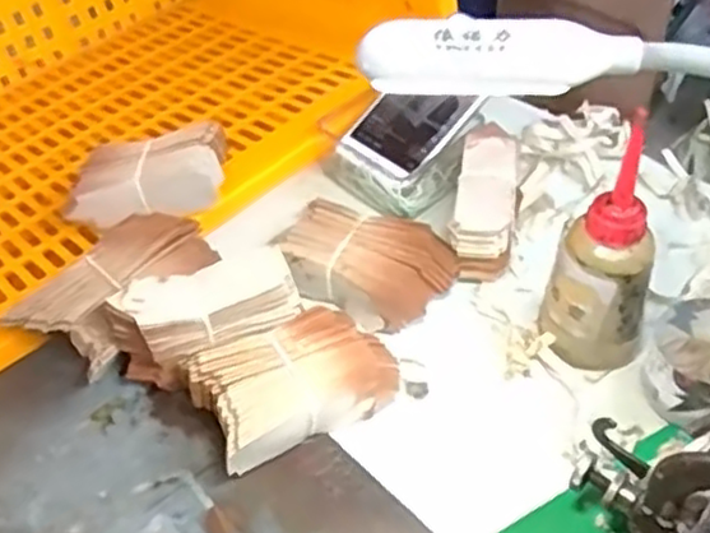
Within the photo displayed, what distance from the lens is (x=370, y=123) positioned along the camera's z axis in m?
0.651

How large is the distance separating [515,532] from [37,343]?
0.334m

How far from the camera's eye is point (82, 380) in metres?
0.554

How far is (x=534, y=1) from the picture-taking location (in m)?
1.683

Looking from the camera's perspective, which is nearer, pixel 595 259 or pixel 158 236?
pixel 595 259

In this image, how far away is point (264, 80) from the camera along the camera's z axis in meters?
0.756

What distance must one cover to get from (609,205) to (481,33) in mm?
236

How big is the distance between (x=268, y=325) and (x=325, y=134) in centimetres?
20.0

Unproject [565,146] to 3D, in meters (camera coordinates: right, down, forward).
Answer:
(0.170, -0.097, 0.667)

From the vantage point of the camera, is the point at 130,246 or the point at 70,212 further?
the point at 70,212

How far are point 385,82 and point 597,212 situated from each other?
245 millimetres

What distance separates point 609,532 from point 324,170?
0.360 meters

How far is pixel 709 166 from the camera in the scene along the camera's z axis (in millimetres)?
897

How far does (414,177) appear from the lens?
615mm

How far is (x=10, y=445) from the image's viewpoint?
0.524 meters

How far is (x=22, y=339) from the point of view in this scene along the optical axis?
1.831ft

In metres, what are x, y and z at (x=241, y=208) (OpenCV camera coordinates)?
(-0.089, -0.046, 0.654)

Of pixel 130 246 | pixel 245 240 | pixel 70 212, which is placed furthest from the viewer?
pixel 245 240

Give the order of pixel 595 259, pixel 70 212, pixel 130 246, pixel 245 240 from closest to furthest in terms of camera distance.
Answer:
1. pixel 595 259
2. pixel 130 246
3. pixel 70 212
4. pixel 245 240

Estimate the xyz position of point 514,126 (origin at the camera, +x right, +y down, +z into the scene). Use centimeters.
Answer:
(13.3, -11.6, 68.8)

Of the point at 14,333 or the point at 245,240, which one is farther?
the point at 245,240

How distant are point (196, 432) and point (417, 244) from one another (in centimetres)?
19.2

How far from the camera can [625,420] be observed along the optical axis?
0.506m
